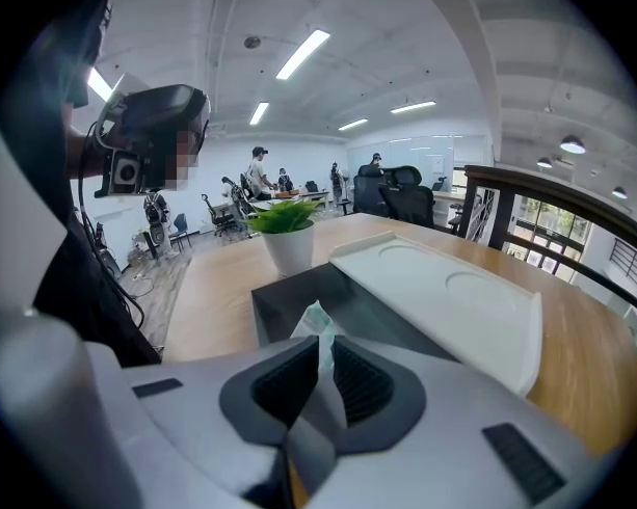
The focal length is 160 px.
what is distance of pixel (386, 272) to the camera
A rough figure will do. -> 18 cm
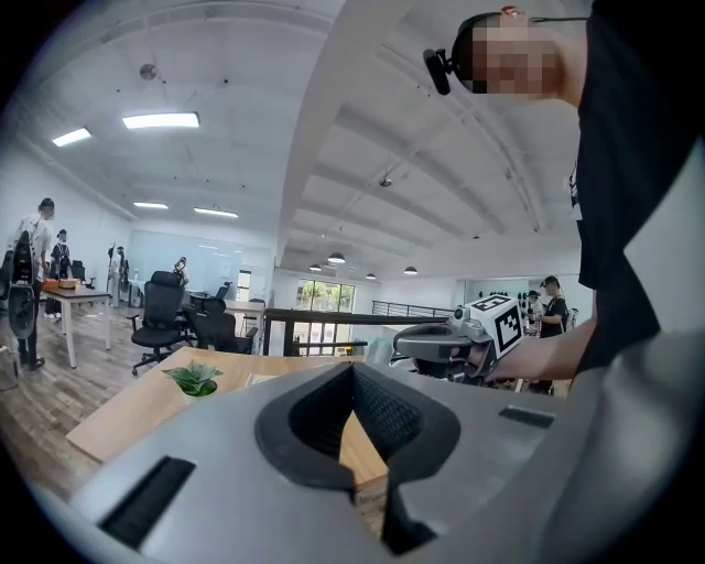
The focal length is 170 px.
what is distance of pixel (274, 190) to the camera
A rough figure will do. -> 403 cm
